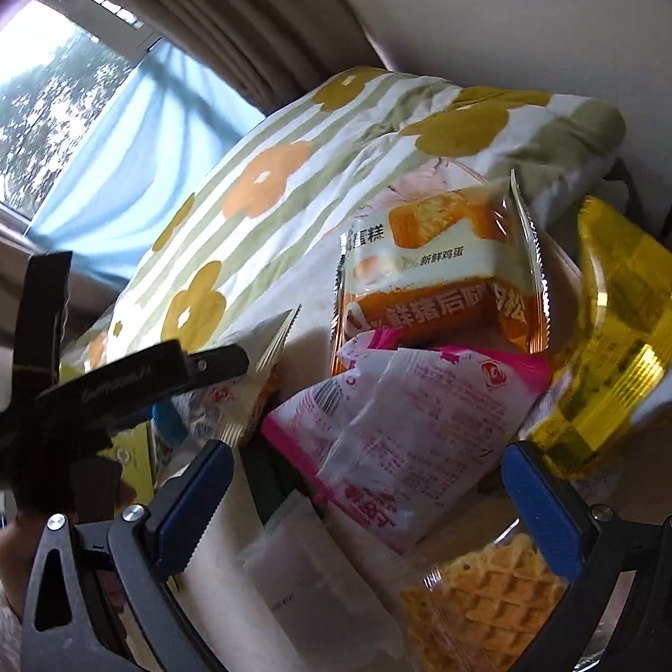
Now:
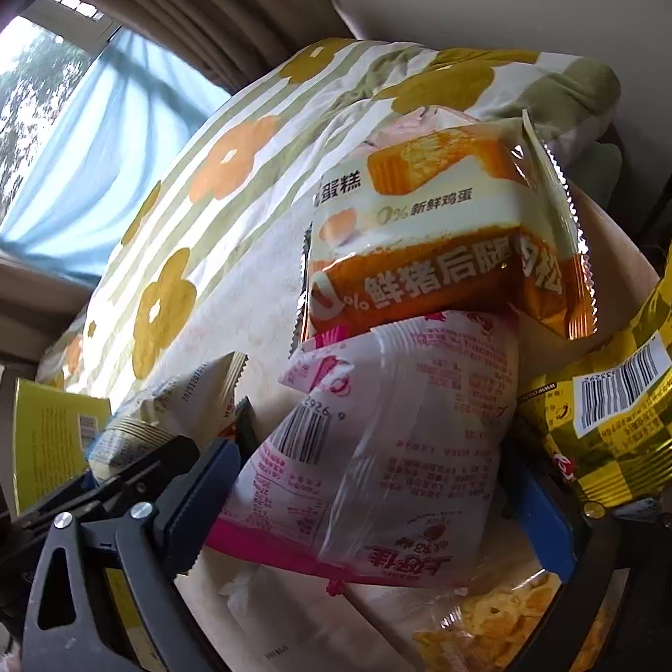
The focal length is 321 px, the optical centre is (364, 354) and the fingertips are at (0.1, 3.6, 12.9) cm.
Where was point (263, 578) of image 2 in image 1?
[279, 537]
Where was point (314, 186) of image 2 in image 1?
[344, 219]
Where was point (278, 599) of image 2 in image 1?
[290, 555]
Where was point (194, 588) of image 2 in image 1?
[210, 560]
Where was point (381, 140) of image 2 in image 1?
[402, 187]
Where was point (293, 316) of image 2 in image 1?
[327, 333]
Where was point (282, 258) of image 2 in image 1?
[315, 280]
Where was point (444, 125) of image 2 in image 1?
[452, 180]
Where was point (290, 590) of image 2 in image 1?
[303, 544]
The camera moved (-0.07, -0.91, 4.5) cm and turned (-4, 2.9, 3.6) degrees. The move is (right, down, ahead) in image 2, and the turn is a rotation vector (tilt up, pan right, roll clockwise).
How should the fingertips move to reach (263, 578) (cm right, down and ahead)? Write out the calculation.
Same point in image 1: (279, 537)
Lens distortion: too large to triangulate
Estimated depth: about 14.6 cm
Right of the camera: about -5.8 cm
Down from the camera: about 13.0 cm
Offset = (right, down, depth) - fingertips = (-5.8, 13.0, 14.6) - (0.1, 3.6, 12.9) = (-5.9, 9.4, 1.7) cm
Would closing now pinch that exact spot? no
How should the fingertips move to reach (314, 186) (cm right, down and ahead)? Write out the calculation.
Same point in image 1: (344, 219)
Lens distortion: too large to triangulate
Estimated depth: about 18.2 cm
Right of the camera: about -3.2 cm
Down from the camera: about -10.7 cm
Offset = (right, down, depth) - fingertips = (-3.2, -10.7, 18.2) - (0.1, 3.6, 12.9) = (-3.3, -14.3, 5.3) cm
Would closing now pinch that exact spot? no
